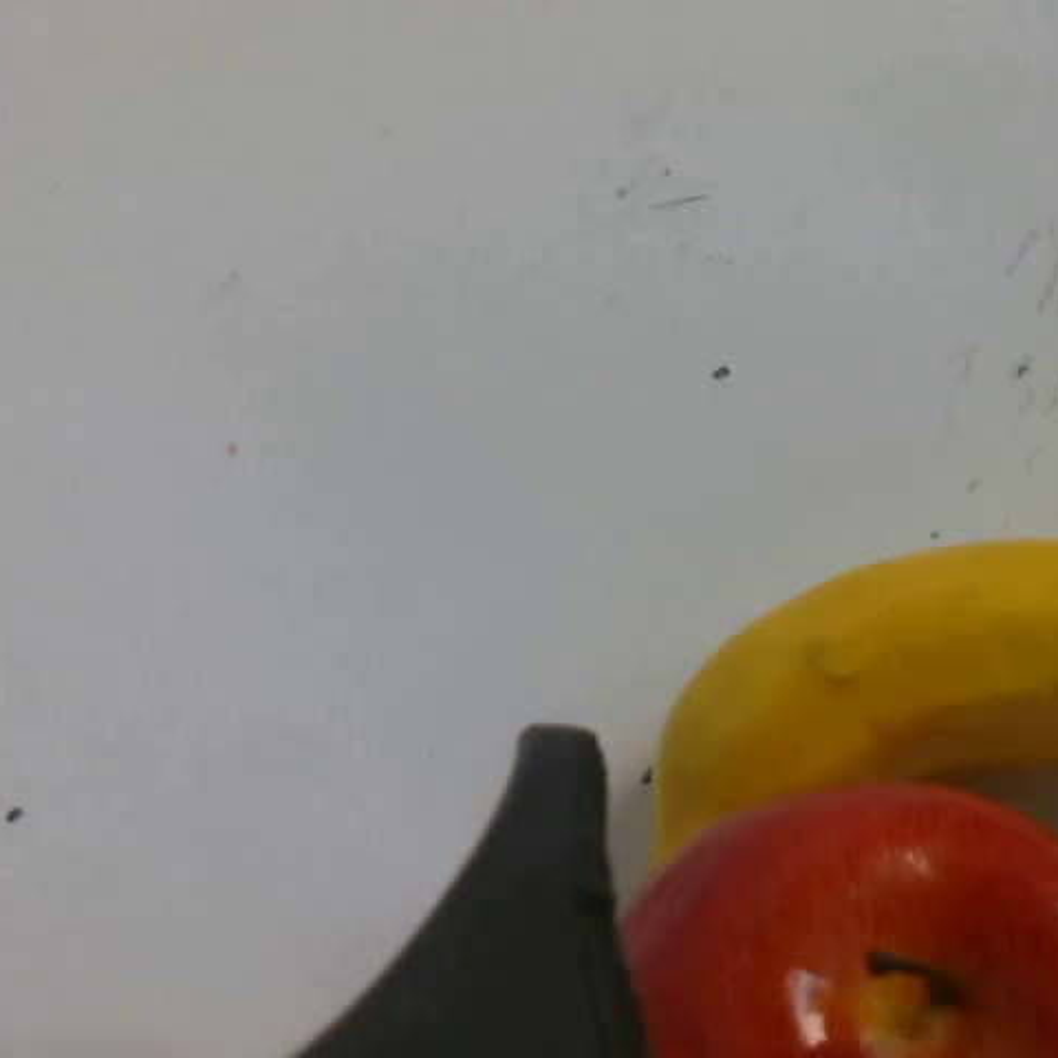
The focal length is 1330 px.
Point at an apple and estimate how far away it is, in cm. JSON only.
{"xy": [887, 920], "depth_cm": 14.9}
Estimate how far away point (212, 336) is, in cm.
33.7
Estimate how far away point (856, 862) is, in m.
0.153
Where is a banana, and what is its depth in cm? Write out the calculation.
Pixel: (1023, 651)
Endpoints: (911, 555), (942, 769)
Span in pixels = √((942 - 911)² + (769 - 555)²) = 216 px
True span ≈ 3.6 cm
Distance = focal length × true span / span in pixels = 1330 × 3.6 / 216 = 22.2 cm
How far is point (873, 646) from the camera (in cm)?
21.5
